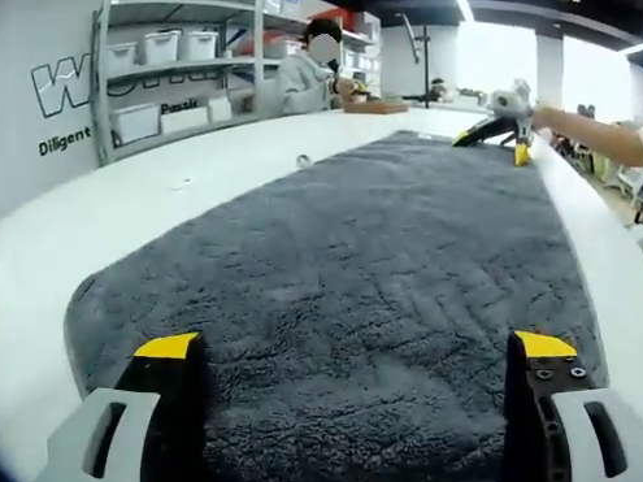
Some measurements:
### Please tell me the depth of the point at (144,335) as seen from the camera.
About 11.6 centimetres.

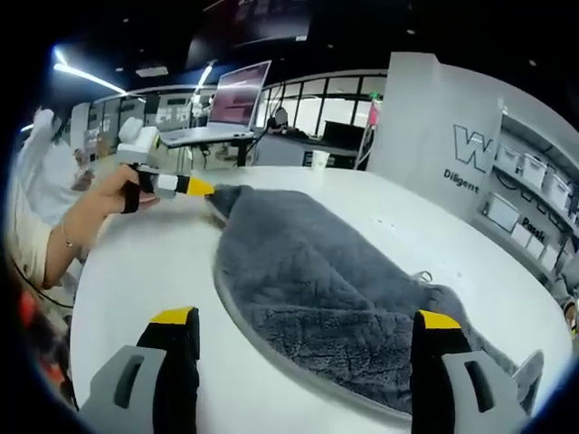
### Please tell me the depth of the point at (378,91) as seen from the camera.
About 276.4 centimetres.

